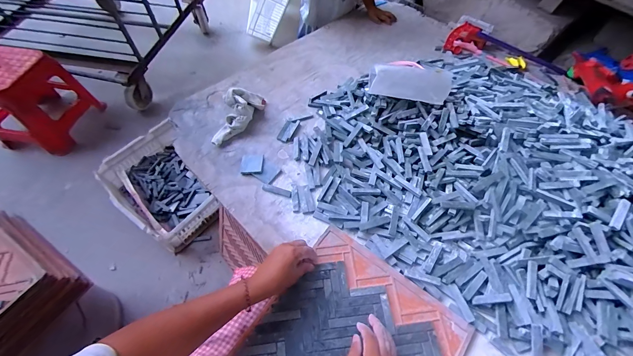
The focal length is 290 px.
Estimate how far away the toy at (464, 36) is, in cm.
94.3
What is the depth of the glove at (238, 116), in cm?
73.2
